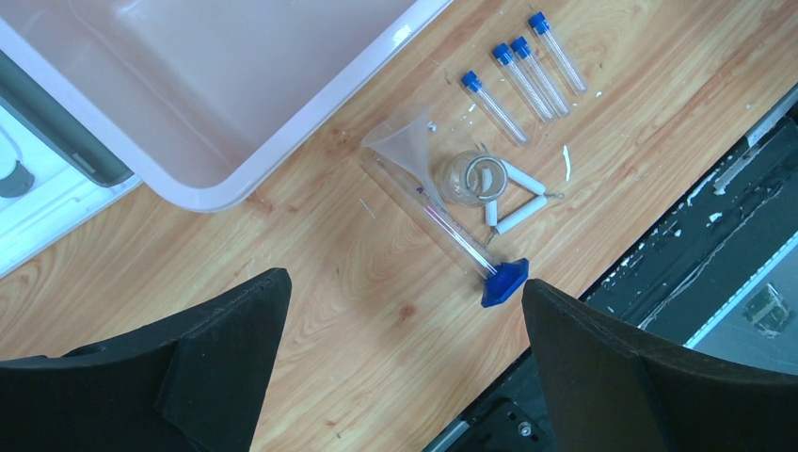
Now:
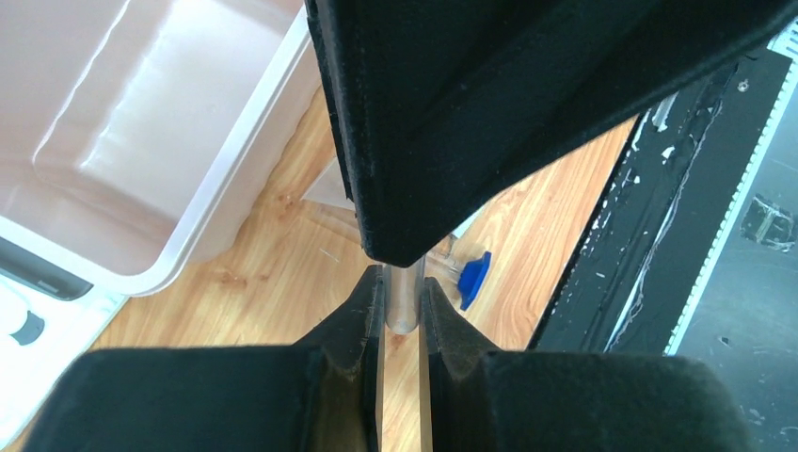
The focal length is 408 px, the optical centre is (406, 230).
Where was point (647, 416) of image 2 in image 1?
on the gripper
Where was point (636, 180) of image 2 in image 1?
[677, 233]
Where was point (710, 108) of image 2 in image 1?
[768, 189]
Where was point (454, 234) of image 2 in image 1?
[497, 228]
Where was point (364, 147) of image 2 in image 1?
moved
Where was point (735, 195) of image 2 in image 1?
[753, 276]
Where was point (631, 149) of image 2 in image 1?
[685, 202]
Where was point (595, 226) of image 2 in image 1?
[624, 263]
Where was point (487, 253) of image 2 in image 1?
[525, 260]
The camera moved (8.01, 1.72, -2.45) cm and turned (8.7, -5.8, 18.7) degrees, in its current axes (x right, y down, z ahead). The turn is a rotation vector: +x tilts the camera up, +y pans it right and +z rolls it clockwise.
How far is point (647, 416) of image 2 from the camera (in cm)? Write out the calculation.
Same point in image 1: it moves with the camera, so can't triangulate
Depth by eye ~ 3.0 cm
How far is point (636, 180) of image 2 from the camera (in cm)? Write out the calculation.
Same point in image 1: (677, 233)
Lens distortion: small
Corrected for the turn = (677, 233) rotated by (-8.7, 5.8, -18.7) degrees = (735, 196)
Parallax in x = 735 - 636 = 99 px
Pixels from centre = 735 - 406 = 329 px
Depth = (focal length * move right - pixels from centre * move ahead) / parallax = (408 * 8.01 - 329 * (-2.45)) / 99 = (3268.08 - (-806.05)) / 99 = 4074.13 / 99 = 41.2 cm
